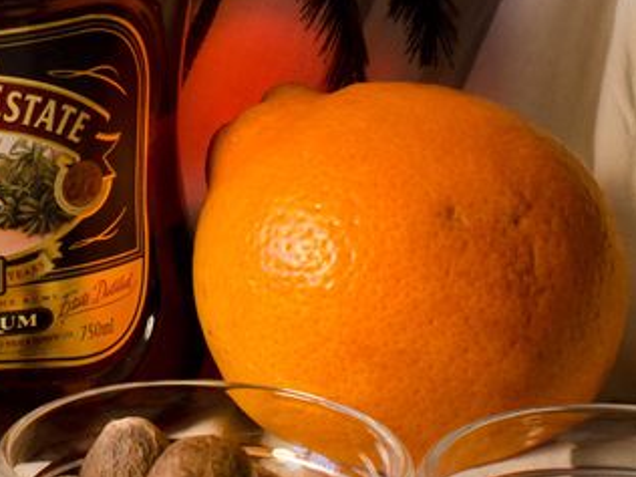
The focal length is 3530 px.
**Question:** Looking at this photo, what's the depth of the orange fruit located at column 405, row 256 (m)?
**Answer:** The orange fruit located at column 405, row 256 sits about 0.750 meters away.

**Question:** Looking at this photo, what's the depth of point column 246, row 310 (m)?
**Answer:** Point column 246, row 310 sits about 0.773 meters away.

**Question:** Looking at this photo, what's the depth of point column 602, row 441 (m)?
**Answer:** Point column 602, row 441 sits about 0.767 meters away.

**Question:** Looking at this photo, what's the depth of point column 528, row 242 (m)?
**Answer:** Point column 528, row 242 sits about 0.756 meters away.

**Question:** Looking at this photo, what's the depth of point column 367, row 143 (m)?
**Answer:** Point column 367, row 143 sits about 0.767 meters away.

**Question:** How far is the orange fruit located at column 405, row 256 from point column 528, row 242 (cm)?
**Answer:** Around 2.8 centimeters, point to point.

